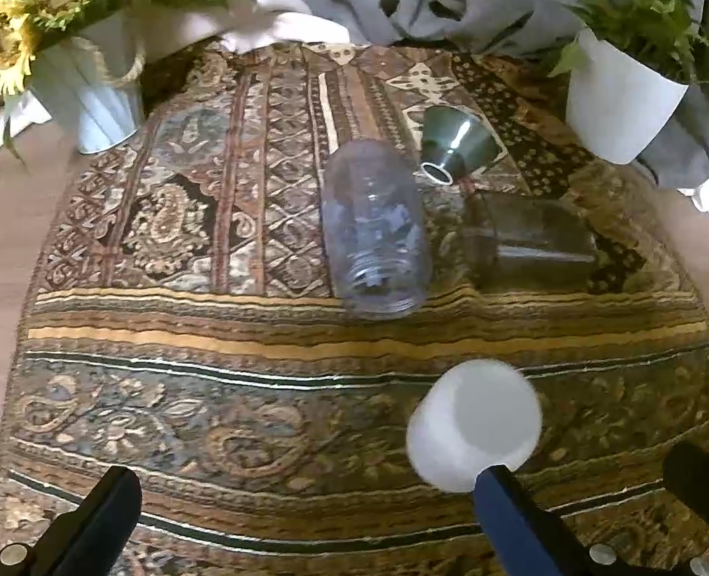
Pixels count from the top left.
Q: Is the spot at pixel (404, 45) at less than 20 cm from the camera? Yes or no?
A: No
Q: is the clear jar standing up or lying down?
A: lying on its side
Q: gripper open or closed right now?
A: The gripper is open.
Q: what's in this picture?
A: A patterned cloth with a clear jar, a dark see-through glass, a small green cup and a white cup on it, with potted plants and bunched fabric around the far edge.
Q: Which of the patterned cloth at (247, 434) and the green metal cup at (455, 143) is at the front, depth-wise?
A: The patterned cloth is nearer the lens.
